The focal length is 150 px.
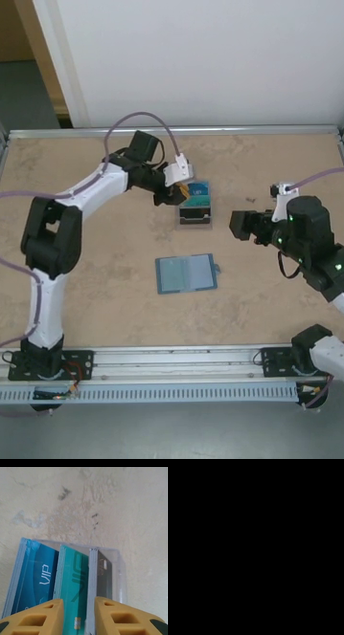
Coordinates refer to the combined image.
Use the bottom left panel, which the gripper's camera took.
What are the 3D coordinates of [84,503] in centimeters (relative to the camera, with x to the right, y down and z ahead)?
(0.0, -8.4, 25.8)

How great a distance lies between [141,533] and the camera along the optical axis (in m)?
0.232

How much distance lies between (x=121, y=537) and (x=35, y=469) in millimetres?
229

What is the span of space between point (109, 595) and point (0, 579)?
158 mm

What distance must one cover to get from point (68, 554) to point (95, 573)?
36 mm

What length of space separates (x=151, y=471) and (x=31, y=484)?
0.774ft

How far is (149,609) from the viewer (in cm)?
18.9

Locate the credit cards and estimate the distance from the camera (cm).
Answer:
(74, 581), 15.6 cm

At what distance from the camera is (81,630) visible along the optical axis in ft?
0.475

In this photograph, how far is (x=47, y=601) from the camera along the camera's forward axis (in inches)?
3.27

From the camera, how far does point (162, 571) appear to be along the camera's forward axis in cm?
20.8

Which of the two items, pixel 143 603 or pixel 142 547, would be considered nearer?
pixel 143 603

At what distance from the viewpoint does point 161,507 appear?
25.1 cm

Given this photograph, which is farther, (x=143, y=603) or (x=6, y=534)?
(x=6, y=534)

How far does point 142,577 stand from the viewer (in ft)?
0.673

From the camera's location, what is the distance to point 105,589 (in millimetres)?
169

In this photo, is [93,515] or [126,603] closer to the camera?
[126,603]

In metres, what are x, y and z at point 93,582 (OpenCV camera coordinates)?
(0.010, 0.032, 0.148)
